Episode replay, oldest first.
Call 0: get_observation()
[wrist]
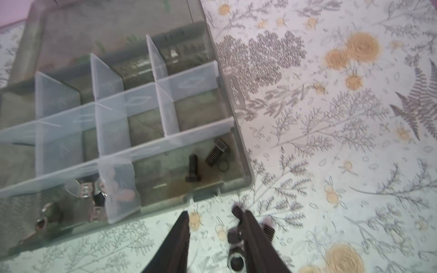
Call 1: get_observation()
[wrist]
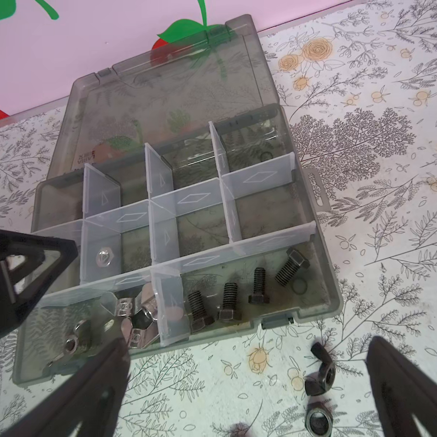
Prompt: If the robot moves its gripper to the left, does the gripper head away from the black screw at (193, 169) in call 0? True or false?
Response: False

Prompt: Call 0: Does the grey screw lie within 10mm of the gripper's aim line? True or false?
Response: False

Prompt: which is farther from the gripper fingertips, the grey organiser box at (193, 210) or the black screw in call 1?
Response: The grey organiser box

